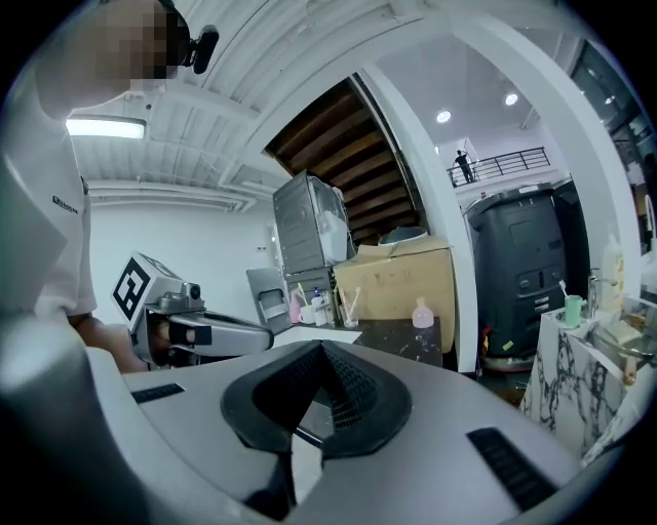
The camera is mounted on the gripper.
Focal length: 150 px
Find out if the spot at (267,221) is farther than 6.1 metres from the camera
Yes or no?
No

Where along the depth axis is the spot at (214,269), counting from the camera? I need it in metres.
2.13 metres

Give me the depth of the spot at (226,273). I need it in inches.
89 inches

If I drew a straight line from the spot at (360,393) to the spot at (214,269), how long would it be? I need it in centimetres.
274 centimetres

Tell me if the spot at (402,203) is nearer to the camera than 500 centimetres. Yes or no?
Yes

